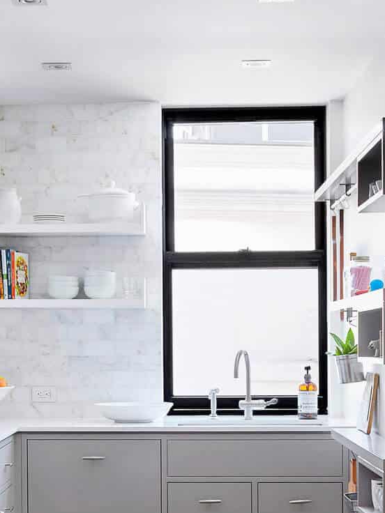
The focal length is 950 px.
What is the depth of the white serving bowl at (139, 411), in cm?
454.7
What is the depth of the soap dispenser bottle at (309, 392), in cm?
464.8
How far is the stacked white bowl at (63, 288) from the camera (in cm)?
484.0
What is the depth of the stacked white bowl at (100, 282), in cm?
480.5
